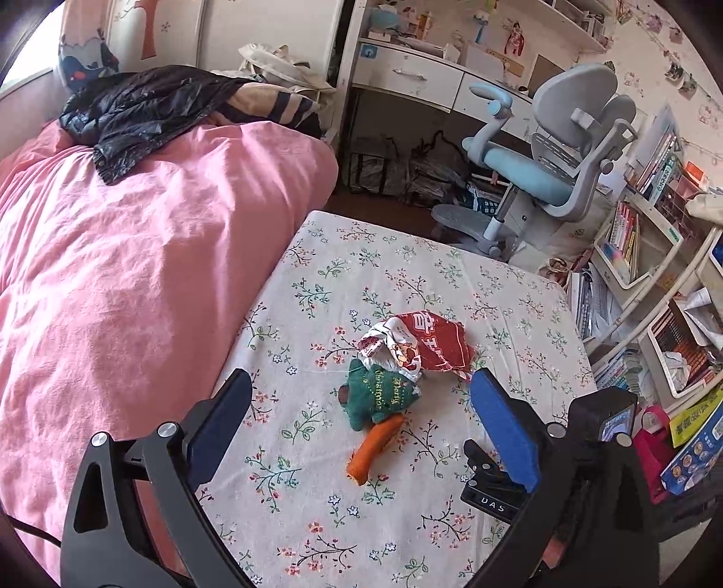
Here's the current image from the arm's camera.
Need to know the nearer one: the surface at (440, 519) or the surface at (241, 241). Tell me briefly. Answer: The surface at (440, 519), I think.
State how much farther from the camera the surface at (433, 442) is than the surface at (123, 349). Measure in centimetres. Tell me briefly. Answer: by 5.7cm
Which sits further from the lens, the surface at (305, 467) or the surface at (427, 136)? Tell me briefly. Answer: The surface at (427, 136), it's more distant.
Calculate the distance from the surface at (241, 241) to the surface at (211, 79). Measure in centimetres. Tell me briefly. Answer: It comes to 49.2cm.
